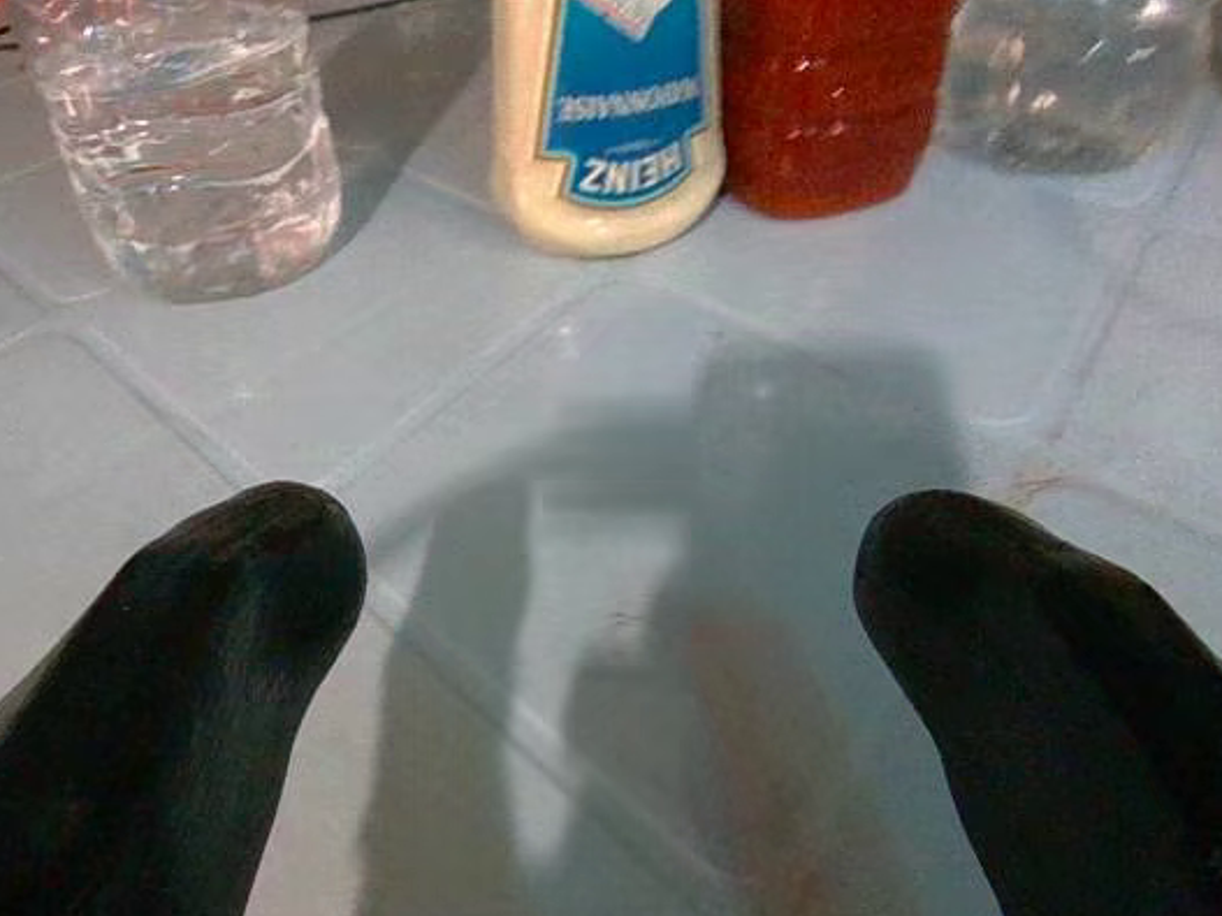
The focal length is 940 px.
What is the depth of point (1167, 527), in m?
0.16
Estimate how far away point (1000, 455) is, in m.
0.17
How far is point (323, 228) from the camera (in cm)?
23.8
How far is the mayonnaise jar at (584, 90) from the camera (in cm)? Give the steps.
Physical size ≈ 5.3 cm
Opposite edges: (495, 90), (717, 90)
Apparent size = 717 - 495 = 222 px
Distance = focal length * physical size / apparent size = 940 * 5.3 / 222 = 22.4 cm
